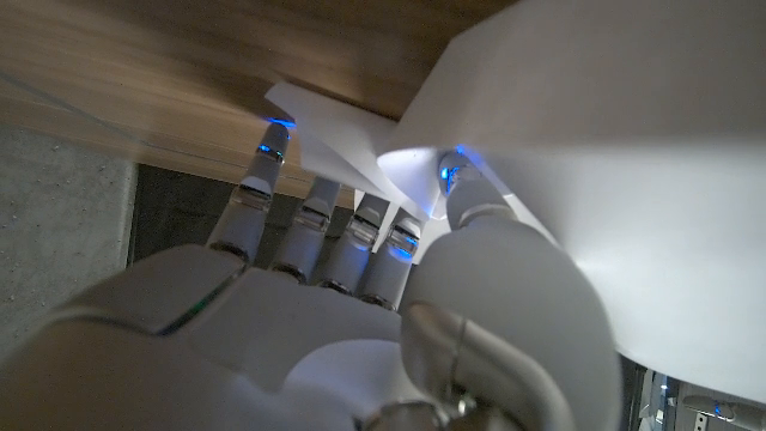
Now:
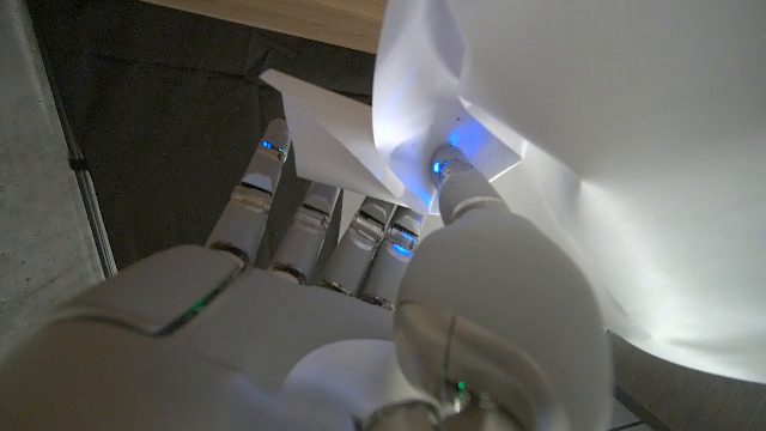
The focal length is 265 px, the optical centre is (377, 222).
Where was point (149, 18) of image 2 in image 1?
[218, 197]
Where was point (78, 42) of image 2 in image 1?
[159, 212]
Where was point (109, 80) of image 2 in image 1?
[171, 239]
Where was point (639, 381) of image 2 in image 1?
out of view
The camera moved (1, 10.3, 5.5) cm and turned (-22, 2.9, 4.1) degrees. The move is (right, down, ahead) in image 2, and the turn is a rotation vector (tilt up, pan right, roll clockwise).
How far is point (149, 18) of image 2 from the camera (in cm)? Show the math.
Same point in image 1: (218, 197)
Lens distortion: small, but non-square pixels can throw off triangulation
Estimated depth ≈ 51.9 cm
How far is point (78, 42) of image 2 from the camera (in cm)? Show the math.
Same point in image 1: (159, 212)
Lens distortion: small, but non-square pixels can throw off triangulation
Estimated depth ≈ 51.1 cm
